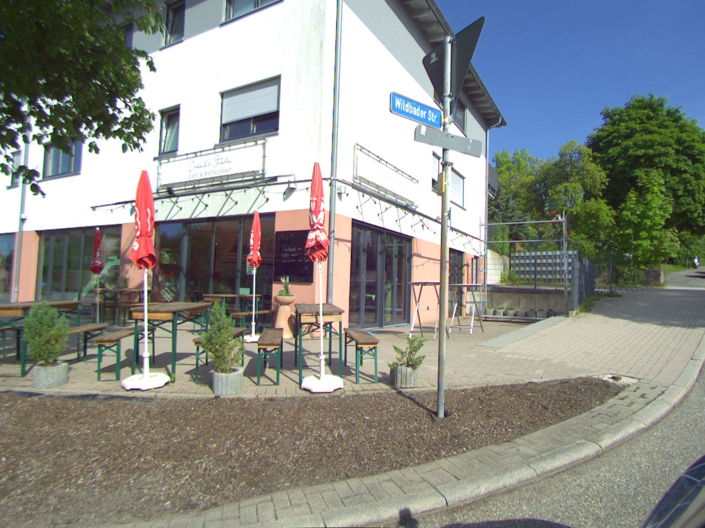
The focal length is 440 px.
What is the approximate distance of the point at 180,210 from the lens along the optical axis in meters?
10.7

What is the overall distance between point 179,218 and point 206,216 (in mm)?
1052

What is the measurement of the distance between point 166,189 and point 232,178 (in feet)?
7.62

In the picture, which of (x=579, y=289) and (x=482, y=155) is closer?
(x=482, y=155)

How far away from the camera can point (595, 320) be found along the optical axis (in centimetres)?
1014

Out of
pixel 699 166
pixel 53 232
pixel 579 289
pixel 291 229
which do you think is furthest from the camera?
pixel 699 166

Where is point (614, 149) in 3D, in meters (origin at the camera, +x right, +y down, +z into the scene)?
(16.07, -6.76, 27.07)

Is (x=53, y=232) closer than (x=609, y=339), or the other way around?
(x=609, y=339)

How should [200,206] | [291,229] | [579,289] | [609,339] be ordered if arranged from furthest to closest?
[579,289] → [200,206] → [291,229] → [609,339]

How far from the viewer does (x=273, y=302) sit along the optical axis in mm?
8996

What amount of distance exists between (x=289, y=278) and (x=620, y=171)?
2528cm

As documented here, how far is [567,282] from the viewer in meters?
13.5

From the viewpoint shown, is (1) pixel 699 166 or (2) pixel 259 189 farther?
(1) pixel 699 166

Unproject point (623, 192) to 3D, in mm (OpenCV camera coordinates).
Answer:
(16546, -4224, 27019)

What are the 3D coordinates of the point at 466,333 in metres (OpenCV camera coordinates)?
(2.56, 1.50, 9.91)

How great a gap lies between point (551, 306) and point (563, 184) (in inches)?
441

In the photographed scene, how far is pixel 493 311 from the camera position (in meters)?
14.7

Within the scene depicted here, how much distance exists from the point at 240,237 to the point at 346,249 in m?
2.41

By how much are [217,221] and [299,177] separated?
2748 millimetres

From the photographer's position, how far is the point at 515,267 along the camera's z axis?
2476cm

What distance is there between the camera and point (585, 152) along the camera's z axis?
81.5 feet

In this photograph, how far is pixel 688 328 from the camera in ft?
29.0

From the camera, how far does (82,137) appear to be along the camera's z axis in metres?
7.12
